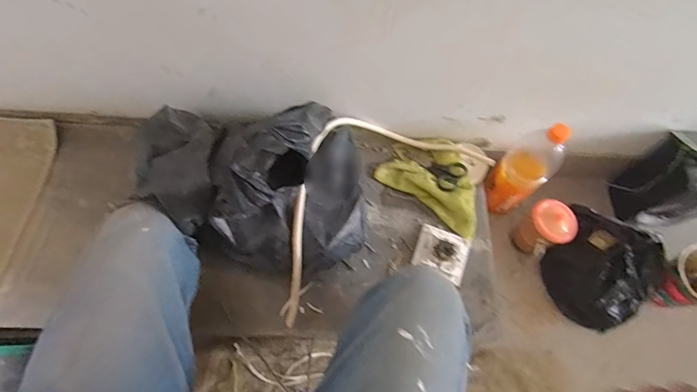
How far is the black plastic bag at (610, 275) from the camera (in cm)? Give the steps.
Edges: (547, 248), (646, 300)
Actual size ≈ 20.9 cm
Apparent size = √((646 - 547)² + (300 - 248)²) = 112 px
Focal length ≈ 410 px
Distance from the camera = focal length × actual size / apparent size = 410 × 20.9 / 112 = 76.5 cm
